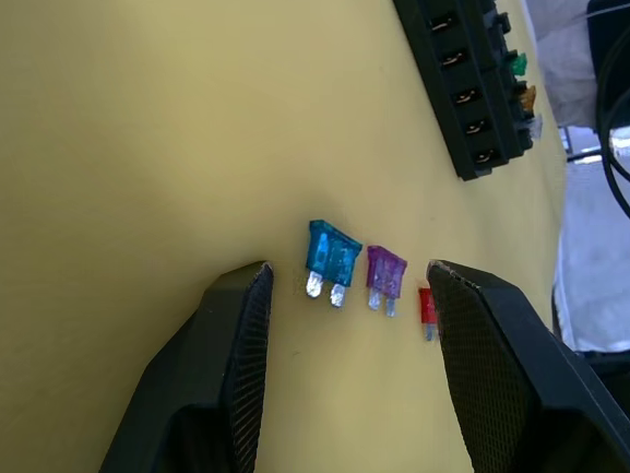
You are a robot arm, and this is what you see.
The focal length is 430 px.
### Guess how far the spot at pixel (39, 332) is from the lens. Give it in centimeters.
It's 6.1 centimeters away.

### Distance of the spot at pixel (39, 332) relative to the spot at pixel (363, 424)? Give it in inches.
About 3.2 inches.

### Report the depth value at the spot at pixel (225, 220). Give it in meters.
Depth: 0.089 meters.

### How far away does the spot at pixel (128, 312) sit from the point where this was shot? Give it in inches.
It's roughly 2.8 inches from the lens.

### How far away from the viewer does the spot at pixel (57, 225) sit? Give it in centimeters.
It's roughly 6.4 centimeters from the lens.

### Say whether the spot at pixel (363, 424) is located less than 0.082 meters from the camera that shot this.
nope

